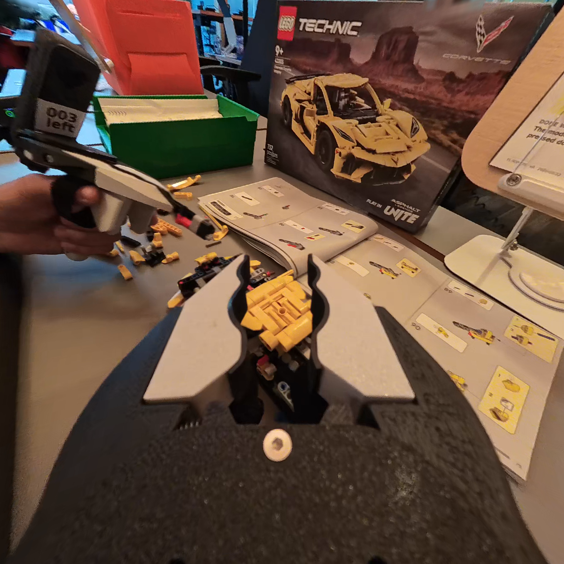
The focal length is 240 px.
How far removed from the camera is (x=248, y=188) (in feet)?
1.572

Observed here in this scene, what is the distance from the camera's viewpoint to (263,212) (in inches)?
16.20

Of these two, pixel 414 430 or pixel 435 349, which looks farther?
pixel 435 349

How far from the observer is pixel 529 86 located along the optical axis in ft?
0.819

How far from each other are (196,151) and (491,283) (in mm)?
556

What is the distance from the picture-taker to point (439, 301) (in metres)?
0.301

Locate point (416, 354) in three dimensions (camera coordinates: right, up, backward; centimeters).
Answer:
(4.2, -2.3, -7.4)

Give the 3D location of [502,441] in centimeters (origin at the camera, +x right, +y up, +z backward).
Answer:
(18.2, -13.2, -19.6)

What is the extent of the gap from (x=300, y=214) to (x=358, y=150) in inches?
5.82

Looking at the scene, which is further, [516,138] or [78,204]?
[516,138]

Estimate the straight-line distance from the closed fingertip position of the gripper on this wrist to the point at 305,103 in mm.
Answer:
429

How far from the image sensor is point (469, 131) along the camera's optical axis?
0.997 ft

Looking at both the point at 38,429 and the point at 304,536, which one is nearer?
the point at 304,536

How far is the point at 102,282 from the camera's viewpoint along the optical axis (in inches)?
11.09

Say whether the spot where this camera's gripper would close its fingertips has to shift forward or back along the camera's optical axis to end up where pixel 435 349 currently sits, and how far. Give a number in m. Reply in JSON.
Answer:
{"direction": "forward", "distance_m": 0.100}

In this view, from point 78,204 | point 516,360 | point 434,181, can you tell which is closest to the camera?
point 78,204

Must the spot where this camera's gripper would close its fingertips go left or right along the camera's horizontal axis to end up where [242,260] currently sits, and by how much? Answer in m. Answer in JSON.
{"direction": "left", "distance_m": 0.020}

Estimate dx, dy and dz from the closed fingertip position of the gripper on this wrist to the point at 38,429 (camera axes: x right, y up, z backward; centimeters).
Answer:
(-18.2, -12.6, -2.6)

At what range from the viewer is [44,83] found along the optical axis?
0.681 feet

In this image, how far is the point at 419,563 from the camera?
3.6cm

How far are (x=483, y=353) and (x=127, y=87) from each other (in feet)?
3.816

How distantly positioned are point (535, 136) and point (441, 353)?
24.7 centimetres

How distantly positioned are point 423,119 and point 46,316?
520 mm

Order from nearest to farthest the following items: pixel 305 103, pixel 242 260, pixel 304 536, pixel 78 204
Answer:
1. pixel 304 536
2. pixel 242 260
3. pixel 78 204
4. pixel 305 103

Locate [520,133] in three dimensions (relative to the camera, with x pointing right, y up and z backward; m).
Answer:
(0.257, 0.160, -0.254)

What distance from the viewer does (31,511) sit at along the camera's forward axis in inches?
5.84

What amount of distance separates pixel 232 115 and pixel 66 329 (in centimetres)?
58.1
